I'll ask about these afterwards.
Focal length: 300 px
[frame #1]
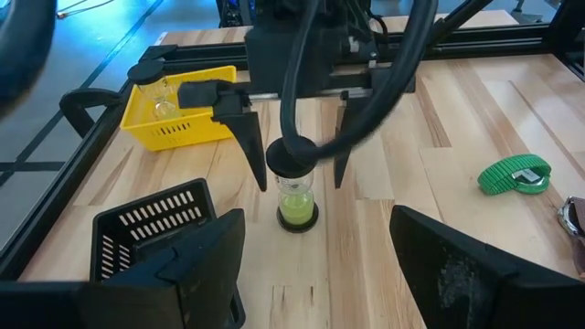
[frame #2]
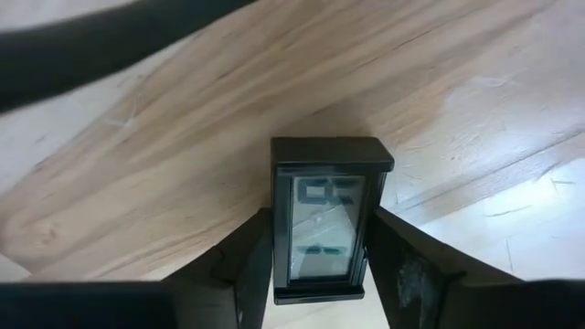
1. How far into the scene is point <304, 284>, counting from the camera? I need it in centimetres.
It's 10.7 cm away.
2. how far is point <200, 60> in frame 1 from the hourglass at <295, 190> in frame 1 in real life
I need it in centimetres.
approx 40.7 cm
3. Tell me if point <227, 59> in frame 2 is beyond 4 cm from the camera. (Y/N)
Y
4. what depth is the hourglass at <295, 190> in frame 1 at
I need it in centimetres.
Roughly 27.0 cm from the viewpoint.
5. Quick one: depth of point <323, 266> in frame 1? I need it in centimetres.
Somewhere near 29.1 cm.
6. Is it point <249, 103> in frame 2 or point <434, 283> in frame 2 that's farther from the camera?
My answer is point <249, 103> in frame 2.
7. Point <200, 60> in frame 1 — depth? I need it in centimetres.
55.9 cm or so.
